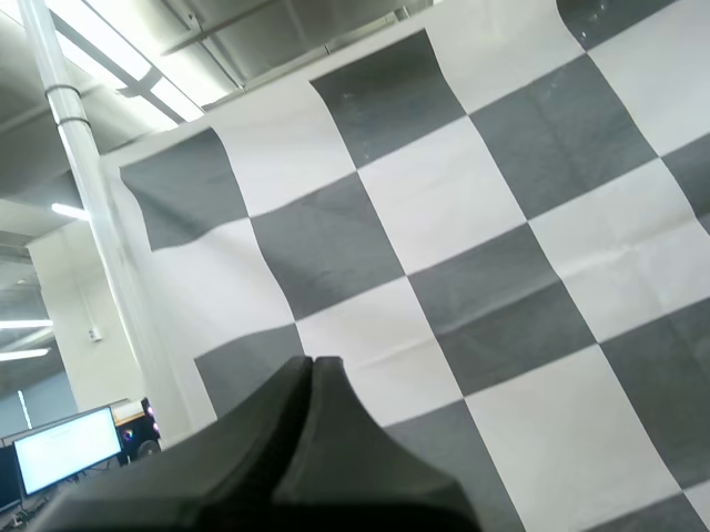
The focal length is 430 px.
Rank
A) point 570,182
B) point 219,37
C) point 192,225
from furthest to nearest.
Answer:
point 219,37 > point 192,225 > point 570,182

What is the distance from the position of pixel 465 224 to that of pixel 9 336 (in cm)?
577.3

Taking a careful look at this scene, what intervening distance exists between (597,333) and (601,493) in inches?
6.39

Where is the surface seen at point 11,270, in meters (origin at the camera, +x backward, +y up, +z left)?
(-4.549, -0.063, 3.742)

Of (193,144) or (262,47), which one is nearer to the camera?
(193,144)

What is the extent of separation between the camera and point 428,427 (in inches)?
19.14

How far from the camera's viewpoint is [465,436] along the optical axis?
1.565 feet

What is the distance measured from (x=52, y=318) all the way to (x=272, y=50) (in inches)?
132.51

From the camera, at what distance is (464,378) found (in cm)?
49.3

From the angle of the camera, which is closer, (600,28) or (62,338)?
(600,28)

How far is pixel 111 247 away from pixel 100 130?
12.585ft

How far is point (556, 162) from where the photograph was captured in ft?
1.671

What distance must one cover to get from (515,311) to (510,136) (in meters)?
0.214

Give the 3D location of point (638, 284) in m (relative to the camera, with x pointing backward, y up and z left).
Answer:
(-0.470, -0.021, -0.303)

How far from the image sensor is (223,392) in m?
0.552

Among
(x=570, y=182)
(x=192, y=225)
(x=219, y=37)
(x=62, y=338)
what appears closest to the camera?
(x=570, y=182)

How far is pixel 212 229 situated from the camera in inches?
23.22

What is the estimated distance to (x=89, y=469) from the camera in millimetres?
3145

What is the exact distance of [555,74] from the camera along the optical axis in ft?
1.728

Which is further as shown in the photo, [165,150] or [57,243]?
[57,243]

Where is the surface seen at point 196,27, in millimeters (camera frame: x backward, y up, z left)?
(-3447, 1923, 1339)

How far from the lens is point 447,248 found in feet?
1.718

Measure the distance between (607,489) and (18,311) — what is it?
5.716 m
